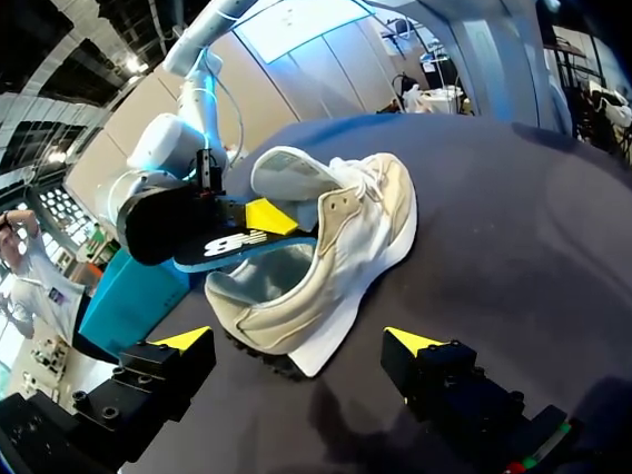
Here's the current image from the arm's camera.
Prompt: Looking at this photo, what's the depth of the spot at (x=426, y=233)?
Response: Along the camera's viewing axis, the spot at (x=426, y=233) is 24.6 centimetres out.

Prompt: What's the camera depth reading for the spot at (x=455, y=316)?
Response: The spot at (x=455, y=316) appears at a camera distance of 16.9 centimetres.

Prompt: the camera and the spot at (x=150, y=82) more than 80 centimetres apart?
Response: Yes

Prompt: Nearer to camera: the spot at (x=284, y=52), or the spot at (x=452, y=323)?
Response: Out of the spot at (x=284, y=52) and the spot at (x=452, y=323), closest to the camera is the spot at (x=452, y=323).

